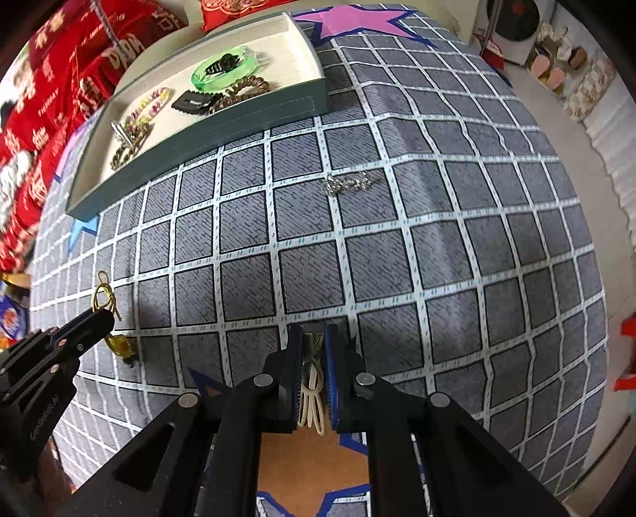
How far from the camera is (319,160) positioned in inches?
5.95

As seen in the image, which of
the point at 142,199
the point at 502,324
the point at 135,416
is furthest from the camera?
the point at 142,199

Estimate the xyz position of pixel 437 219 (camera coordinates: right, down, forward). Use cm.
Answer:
(7.5, -3.1, 13.1)

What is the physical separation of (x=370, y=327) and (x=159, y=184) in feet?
0.659

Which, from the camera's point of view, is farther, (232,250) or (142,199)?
(142,199)

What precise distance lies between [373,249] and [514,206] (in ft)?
0.381

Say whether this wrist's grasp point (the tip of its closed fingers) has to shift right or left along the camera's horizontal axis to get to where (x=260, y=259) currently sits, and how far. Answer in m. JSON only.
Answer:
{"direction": "left", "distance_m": 0.032}

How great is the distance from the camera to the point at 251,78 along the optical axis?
0.160 m

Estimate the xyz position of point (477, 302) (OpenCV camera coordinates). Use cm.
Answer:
(9.7, 1.8, 11.9)

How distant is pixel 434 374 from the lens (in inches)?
4.58

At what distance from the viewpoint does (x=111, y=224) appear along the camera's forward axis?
17.8cm

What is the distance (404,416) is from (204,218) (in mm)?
162

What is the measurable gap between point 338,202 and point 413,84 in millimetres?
147

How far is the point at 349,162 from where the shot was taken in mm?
148

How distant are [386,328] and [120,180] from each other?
242mm

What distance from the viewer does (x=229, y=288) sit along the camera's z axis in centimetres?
14.4

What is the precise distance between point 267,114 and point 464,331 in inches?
7.57

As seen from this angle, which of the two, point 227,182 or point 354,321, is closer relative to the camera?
point 354,321

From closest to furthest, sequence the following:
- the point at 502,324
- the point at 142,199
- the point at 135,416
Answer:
1. the point at 502,324
2. the point at 135,416
3. the point at 142,199

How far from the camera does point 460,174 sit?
0.135 metres

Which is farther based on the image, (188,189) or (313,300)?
(188,189)

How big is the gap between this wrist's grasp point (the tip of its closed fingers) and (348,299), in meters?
0.029

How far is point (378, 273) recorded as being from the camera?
0.132 meters

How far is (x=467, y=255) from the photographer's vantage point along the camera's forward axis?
125 millimetres

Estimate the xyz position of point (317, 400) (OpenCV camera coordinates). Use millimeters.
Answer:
(3, 68, 117)

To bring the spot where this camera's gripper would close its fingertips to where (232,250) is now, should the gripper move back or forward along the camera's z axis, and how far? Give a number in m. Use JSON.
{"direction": "forward", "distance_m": 0.019}

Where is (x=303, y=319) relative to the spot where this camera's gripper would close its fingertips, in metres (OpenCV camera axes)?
(-0.006, -0.010, 0.005)
